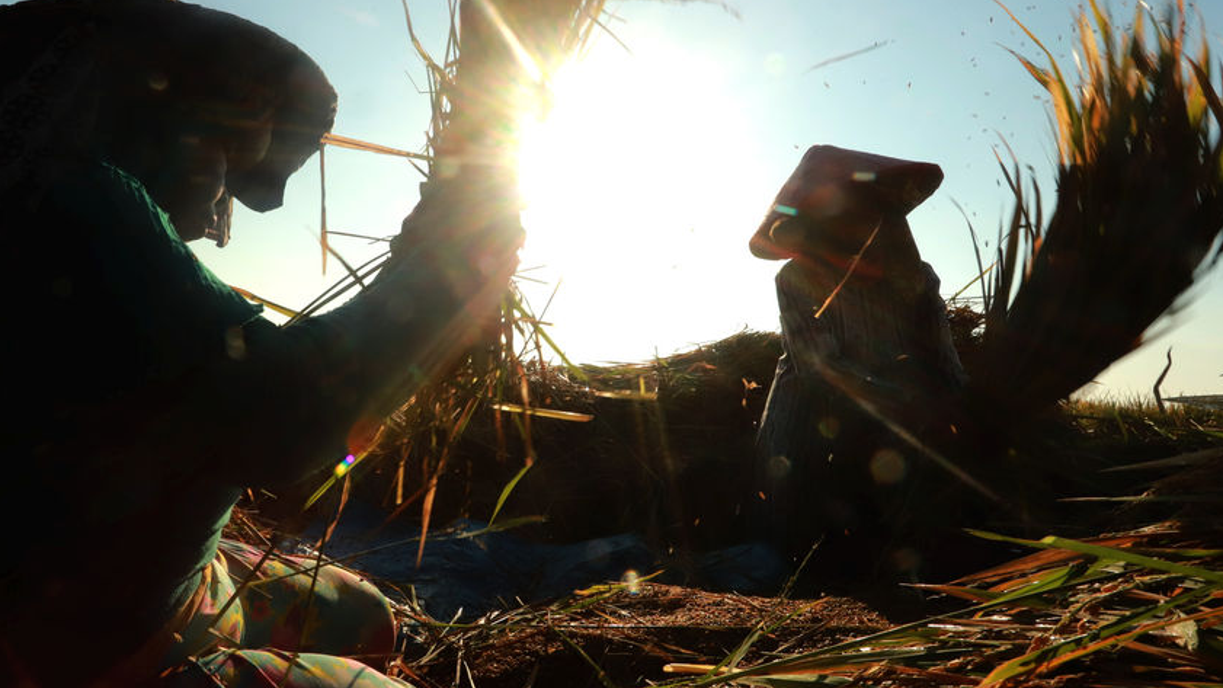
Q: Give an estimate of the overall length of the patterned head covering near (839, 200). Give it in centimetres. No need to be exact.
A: approximately 42 centimetres
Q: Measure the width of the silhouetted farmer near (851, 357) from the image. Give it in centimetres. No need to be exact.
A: approximately 37 centimetres
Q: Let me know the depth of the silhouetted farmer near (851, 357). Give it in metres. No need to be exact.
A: approximately 2.07 metres
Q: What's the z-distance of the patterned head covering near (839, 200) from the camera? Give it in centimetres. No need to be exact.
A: approximately 207 centimetres
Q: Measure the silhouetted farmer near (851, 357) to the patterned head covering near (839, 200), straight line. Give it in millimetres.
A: approximately 331 millimetres
